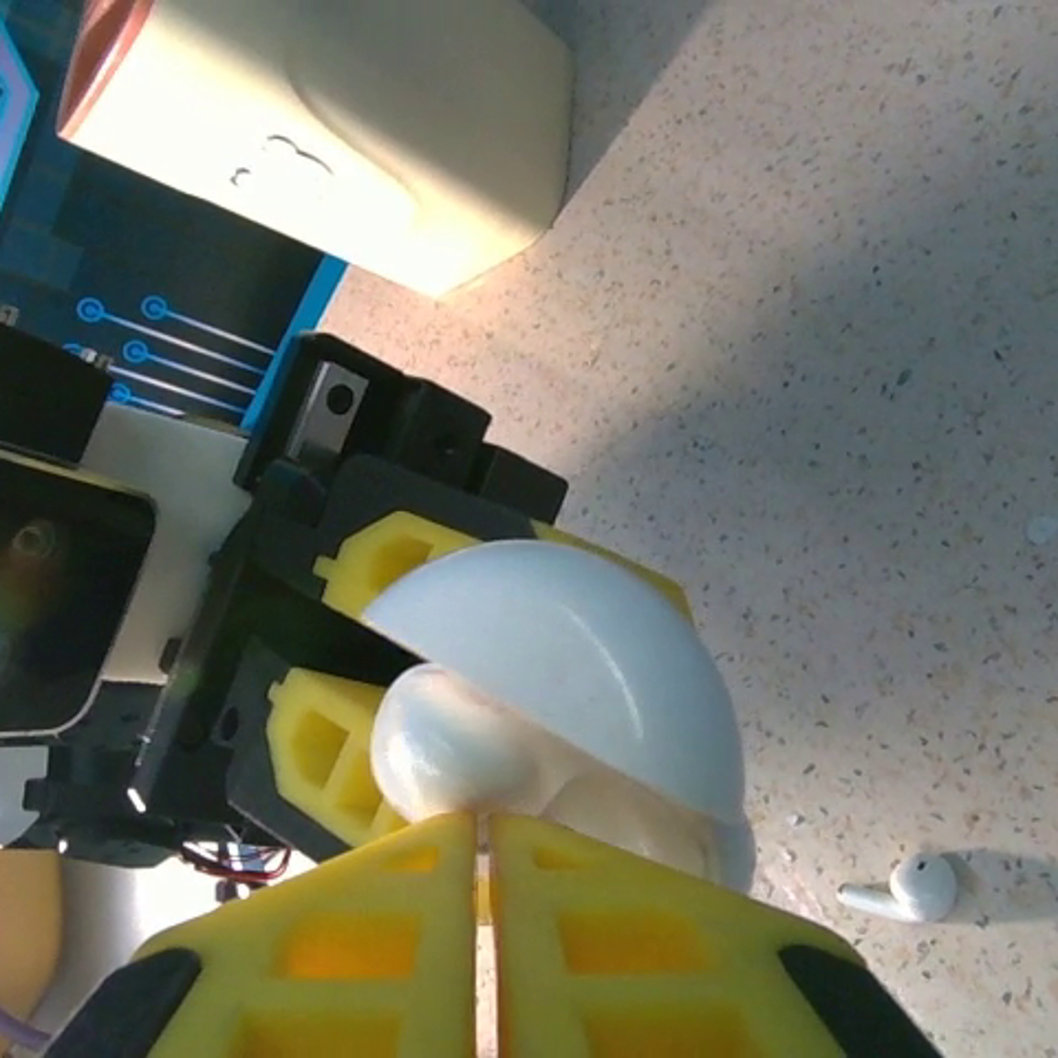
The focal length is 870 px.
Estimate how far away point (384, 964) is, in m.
0.072
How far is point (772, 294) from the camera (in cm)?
31.3
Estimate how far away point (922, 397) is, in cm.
26.2
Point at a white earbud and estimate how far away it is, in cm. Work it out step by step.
Position in the image: (920, 893)
Edge pixels: (838, 895), (956, 884)
Size in the image = √((956 − 838)² + (895 − 884)²) = 119 px
Real size ≈ 3.2 cm
Distance from the camera = focal length × real size ÷ size in the image = 870 × 3.2 ÷ 119 = 23.4 cm
